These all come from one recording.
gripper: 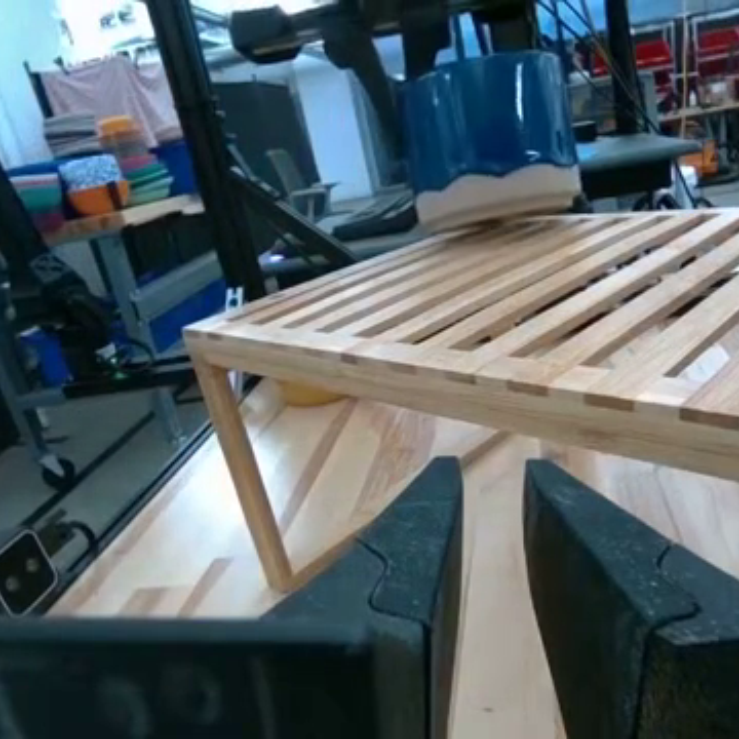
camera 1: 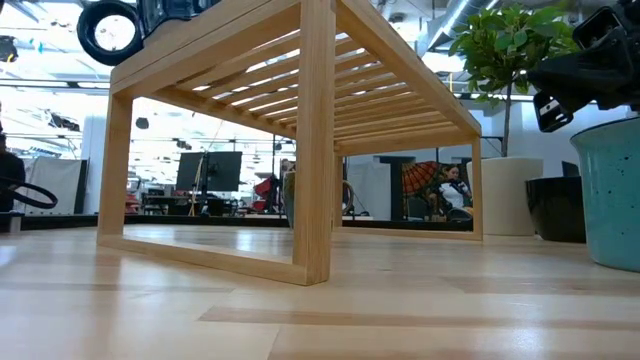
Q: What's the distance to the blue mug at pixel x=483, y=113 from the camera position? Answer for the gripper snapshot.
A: 37.8 centimeters
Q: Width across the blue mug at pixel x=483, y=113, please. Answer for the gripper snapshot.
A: 9.9 centimeters
